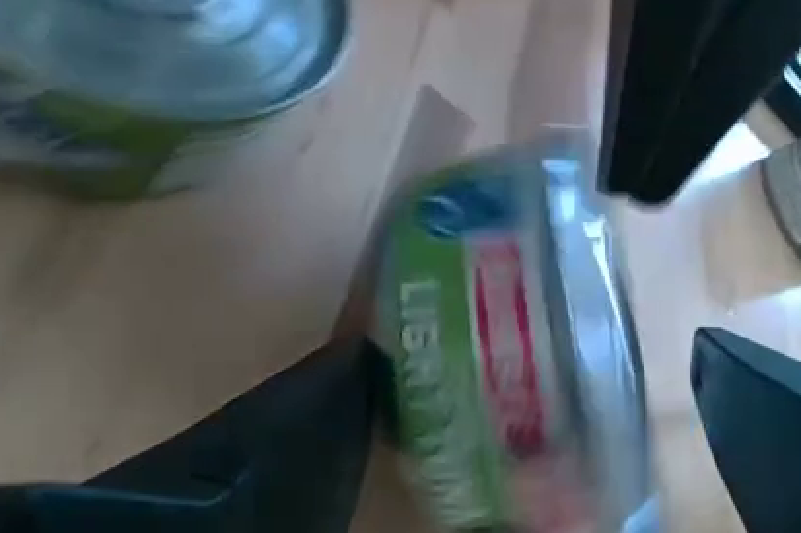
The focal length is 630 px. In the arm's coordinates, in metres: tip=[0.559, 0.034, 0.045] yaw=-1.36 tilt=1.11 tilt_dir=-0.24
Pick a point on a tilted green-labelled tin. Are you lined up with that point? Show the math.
Tilted green-labelled tin: at (520, 372)
Where the gripper would land if lowered straight down: (545, 352)
Gap right in the image ≈ -0.013 m
Gap up in the image ≈ -0.009 m
Image right, in the arm's axes = (cos(yaw), sin(yaw)) = (cos(-1.36), sin(-1.36)) = (0.209, -0.978)
Image up, in the arm's axes = (-sin(yaw), cos(yaw)) = (0.978, 0.209)
Move = gap right × image right + gap up × image up = -0.013 × (0.209, -0.978) + (-0.009) × (0.978, 0.209) = (-0.012, 0.011) m
Target = tip + move = (0.559, 0.034) + (-0.012, 0.011) = (0.547, 0.045) m
Length of the move = √((-0.012)² + 0.011²) = 0.016 m
Lined up (within 0.02 m)? 0.016 < 0.02, so yes
